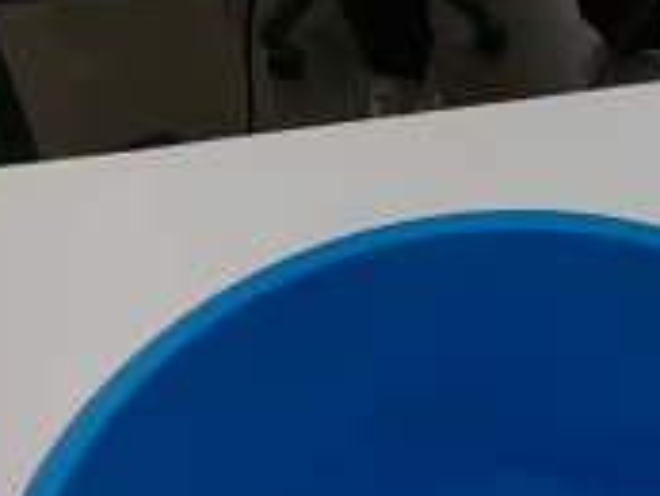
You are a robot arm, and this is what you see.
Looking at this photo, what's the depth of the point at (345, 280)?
9.8 inches
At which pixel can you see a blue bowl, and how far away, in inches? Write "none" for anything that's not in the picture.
(509, 448), 11.4 inches
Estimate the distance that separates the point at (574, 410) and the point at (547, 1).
83.4 inches
